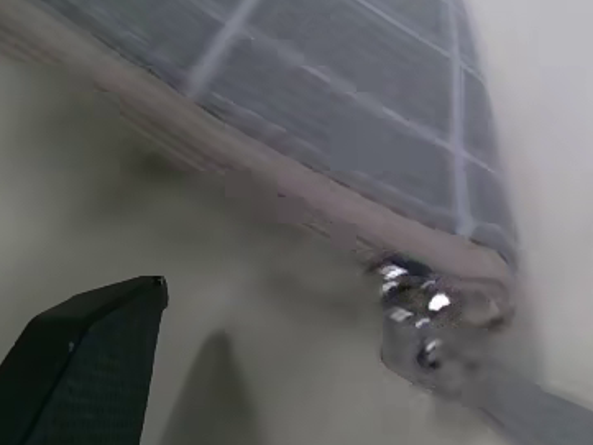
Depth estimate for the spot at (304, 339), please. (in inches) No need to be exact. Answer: 5
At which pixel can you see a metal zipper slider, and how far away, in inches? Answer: (414, 304), 4 in
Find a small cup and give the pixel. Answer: not in view
